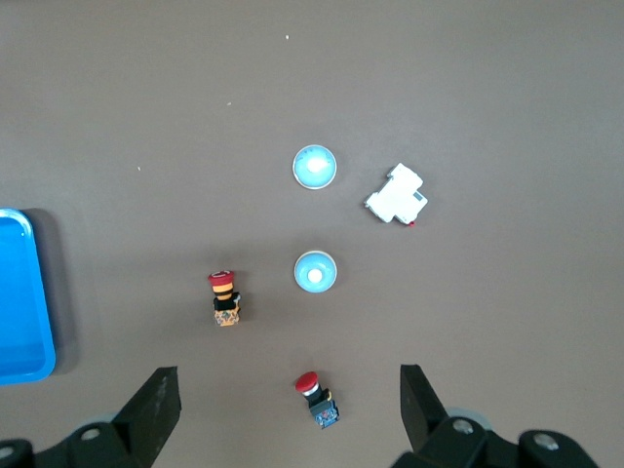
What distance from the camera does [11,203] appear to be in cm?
57.3

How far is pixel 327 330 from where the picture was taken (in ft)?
1.91

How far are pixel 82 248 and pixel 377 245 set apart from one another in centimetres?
45.4

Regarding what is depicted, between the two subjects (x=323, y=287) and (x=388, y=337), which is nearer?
(x=323, y=287)

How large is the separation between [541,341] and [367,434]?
30.8 cm

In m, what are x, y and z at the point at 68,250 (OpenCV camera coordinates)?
(-0.380, 0.022, 0.578)

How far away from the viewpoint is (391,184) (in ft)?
1.73

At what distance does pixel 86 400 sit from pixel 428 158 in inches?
25.85

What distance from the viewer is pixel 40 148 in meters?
0.57

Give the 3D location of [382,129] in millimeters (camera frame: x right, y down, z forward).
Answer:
(101, -157, 556)

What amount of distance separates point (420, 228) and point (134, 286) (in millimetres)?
448

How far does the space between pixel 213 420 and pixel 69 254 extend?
13.53 inches

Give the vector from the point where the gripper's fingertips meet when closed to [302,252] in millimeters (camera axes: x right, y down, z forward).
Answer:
(-7, -35, 410)

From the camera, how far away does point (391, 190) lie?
529 millimetres

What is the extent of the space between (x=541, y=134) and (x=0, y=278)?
851 mm

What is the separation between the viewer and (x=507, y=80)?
21.47 inches

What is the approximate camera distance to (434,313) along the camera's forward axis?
0.58m

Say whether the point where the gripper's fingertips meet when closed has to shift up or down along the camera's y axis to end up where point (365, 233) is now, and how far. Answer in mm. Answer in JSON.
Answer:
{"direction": "up", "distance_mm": 63}

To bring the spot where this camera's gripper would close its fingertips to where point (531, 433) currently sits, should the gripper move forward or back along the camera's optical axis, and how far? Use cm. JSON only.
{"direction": "back", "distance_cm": 6.6}

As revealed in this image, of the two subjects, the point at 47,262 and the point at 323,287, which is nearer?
the point at 323,287

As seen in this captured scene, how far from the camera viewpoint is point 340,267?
1.885ft

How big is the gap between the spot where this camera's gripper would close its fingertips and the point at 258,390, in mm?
474

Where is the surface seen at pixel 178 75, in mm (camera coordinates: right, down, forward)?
(-200, -236, 554)

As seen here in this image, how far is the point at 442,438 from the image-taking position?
10.0cm

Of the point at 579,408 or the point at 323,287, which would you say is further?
the point at 579,408
